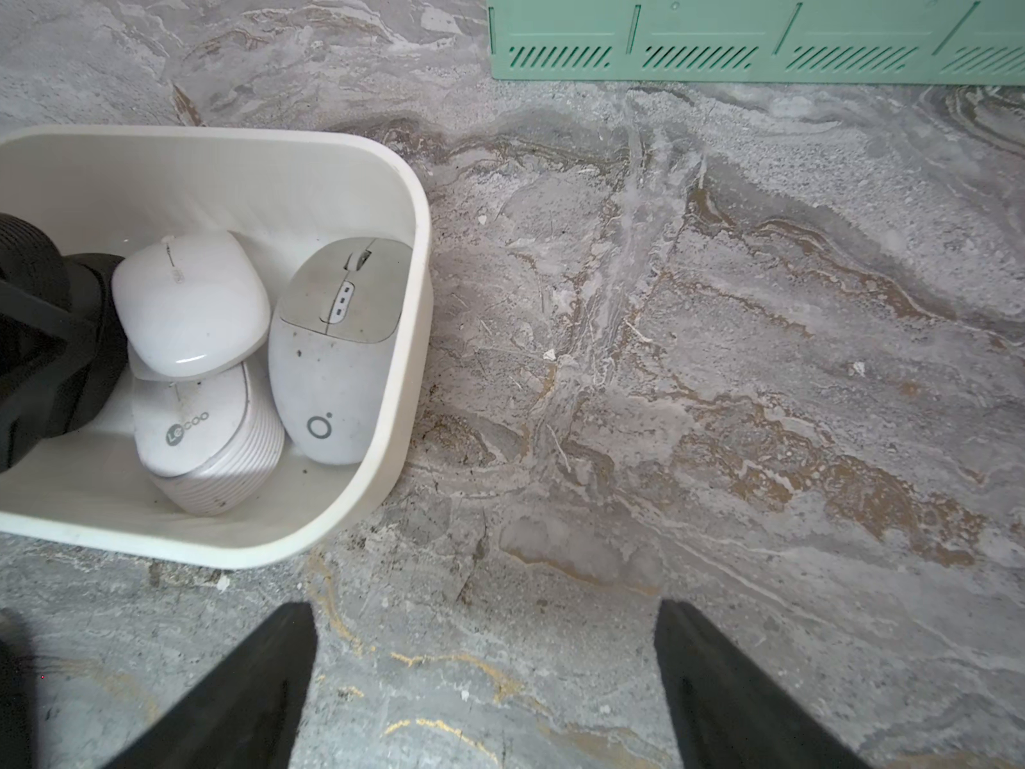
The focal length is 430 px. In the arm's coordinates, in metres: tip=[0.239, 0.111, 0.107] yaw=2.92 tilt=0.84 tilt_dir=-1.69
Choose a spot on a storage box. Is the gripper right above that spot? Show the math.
Storage box: at (421, 298)
Where the gripper would land: (516, 592)
Gap right in the image: about -0.031 m
Gap up in the image: about 0.100 m
Image right, in the arm's axes = (cos(yaw), sin(yaw)) = (cos(2.92), sin(2.92)) = (-0.976, 0.220)
Image up, in the arm's axes = (-sin(yaw), cos(yaw)) = (-0.220, -0.976)
Move = gap right * image right + gap up * image up = -0.031 * (-0.976, 0.220) + 0.100 * (-0.220, -0.976) = (0.008, -0.104) m
Target = tip + move = (0.239, 0.111) + (0.008, -0.104) = (0.247, 0.007) m
Length of the move = sqrt(0.008^2 + (-0.104)^2) = 0.104 m
Lined up (within 0.02 m)? 0.104 >= 0.02, so no
